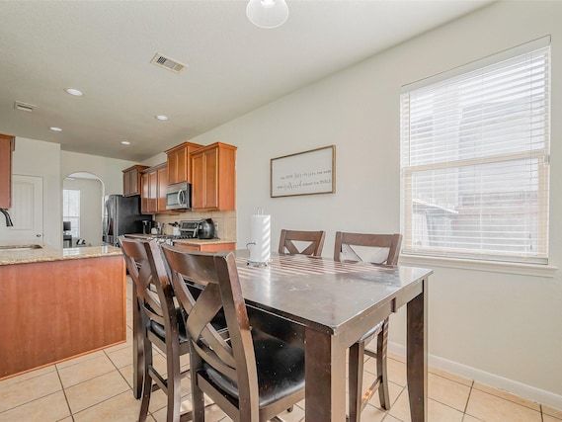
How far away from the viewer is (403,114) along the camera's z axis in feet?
7.56

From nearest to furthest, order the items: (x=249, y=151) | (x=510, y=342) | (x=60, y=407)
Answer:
(x=60, y=407) → (x=510, y=342) → (x=249, y=151)

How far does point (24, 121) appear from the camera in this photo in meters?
3.69

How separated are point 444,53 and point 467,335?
2.06m

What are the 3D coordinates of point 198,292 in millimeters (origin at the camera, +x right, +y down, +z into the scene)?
(-453, 438, 1447)

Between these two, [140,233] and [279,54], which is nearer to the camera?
[279,54]

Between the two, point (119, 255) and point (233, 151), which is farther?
point (233, 151)

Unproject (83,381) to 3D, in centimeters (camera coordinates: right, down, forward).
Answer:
(-136, 117, 180)

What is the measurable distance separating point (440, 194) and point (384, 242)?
76 cm

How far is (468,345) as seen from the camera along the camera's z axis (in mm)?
1984

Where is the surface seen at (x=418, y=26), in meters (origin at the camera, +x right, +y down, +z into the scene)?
(1.02, -1.38, 2.08)

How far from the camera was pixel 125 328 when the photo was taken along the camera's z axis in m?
2.37

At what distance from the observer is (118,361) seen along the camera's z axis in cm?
206

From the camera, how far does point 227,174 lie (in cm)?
380

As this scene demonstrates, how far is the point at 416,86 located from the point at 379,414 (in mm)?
2325

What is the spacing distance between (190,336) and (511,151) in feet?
7.25

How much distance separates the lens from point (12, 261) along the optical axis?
5.89ft

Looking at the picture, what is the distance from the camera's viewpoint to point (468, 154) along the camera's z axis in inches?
79.7

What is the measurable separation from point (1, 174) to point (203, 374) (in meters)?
3.87

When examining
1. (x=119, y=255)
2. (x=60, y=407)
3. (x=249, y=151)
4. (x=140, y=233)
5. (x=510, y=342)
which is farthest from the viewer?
(x=140, y=233)

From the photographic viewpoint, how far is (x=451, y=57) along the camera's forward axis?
2.06 metres

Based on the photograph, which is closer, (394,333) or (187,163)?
(394,333)

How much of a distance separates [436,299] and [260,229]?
59.8 inches
